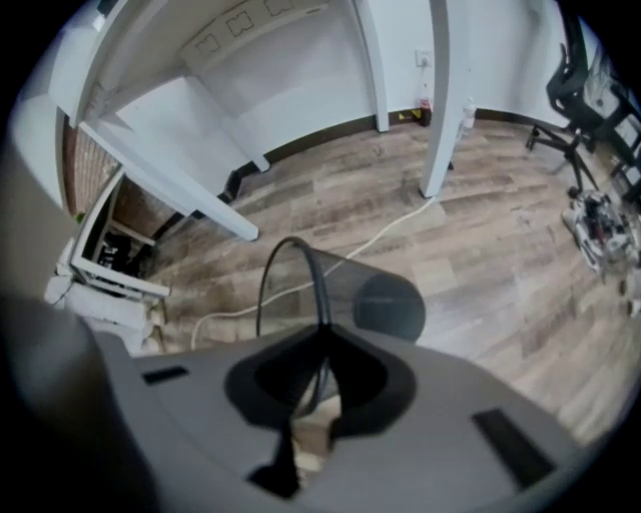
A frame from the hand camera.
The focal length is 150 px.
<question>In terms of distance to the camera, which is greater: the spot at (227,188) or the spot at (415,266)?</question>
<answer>The spot at (227,188)</answer>
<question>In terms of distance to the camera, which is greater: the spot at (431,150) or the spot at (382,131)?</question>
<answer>The spot at (382,131)</answer>
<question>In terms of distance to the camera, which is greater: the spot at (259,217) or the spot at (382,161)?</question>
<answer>The spot at (259,217)</answer>
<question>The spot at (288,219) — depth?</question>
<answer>62.1 cm</answer>
